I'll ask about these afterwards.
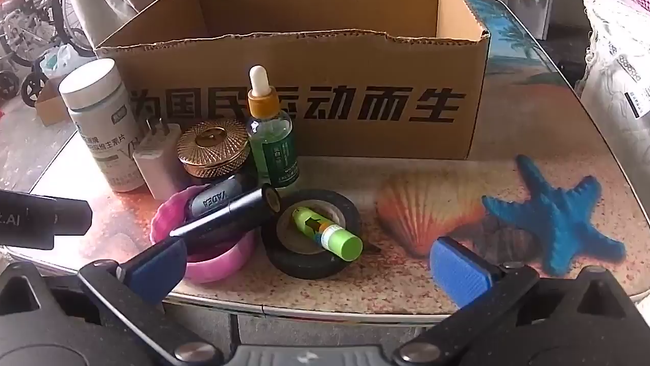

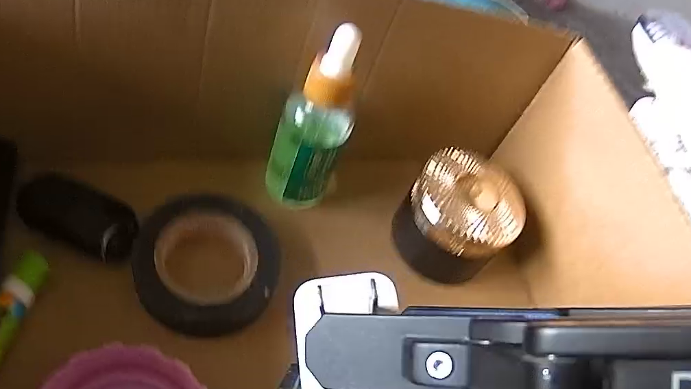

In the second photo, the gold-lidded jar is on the right.
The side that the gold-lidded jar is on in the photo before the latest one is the left.
